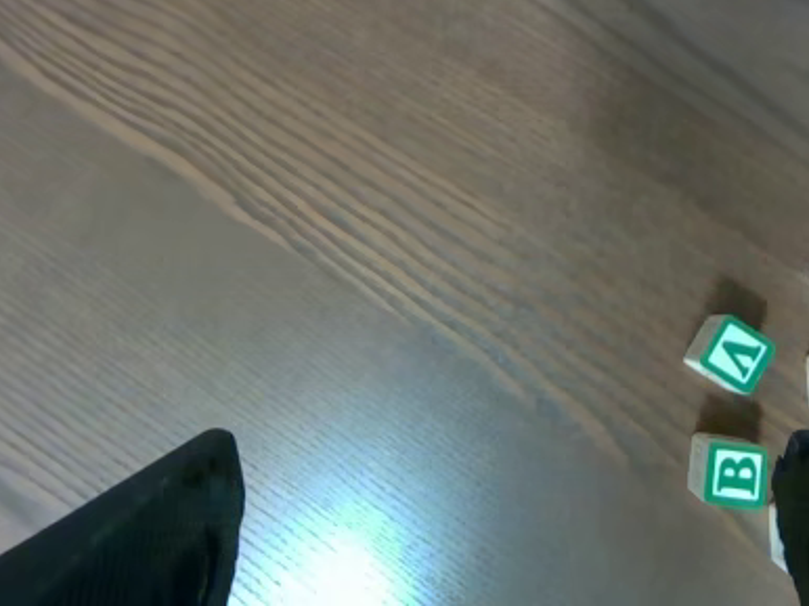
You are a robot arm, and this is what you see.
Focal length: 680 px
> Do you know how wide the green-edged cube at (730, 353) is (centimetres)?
Around 3.6 centimeters, I'd say.
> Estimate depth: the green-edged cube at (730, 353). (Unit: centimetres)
34.5 centimeters from the camera.
